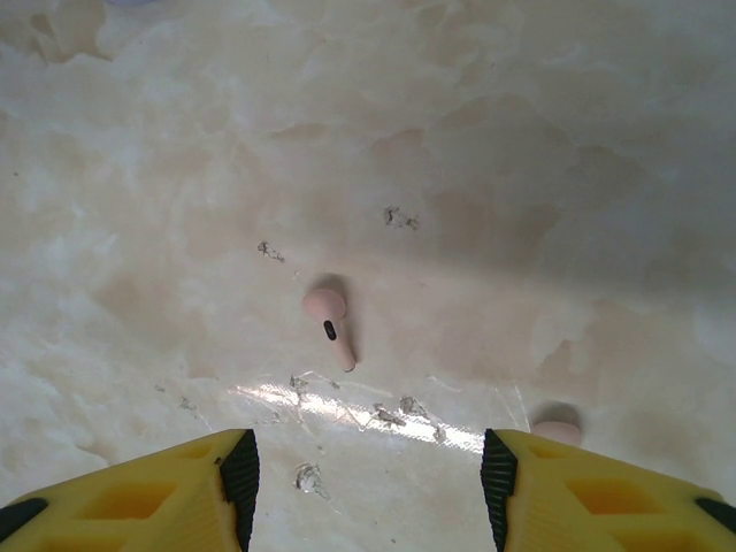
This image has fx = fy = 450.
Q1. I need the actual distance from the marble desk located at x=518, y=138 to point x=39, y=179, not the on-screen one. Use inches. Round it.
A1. About 8 in apart.

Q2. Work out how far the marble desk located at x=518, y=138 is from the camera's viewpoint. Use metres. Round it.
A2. 0.15 m.

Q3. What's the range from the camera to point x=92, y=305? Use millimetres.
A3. 207 mm from the camera.

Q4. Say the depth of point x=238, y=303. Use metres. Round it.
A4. 0.19 m from the camera.

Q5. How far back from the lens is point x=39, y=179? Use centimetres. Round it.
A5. Somewhere near 21 cm.

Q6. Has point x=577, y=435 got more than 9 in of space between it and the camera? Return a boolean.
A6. False

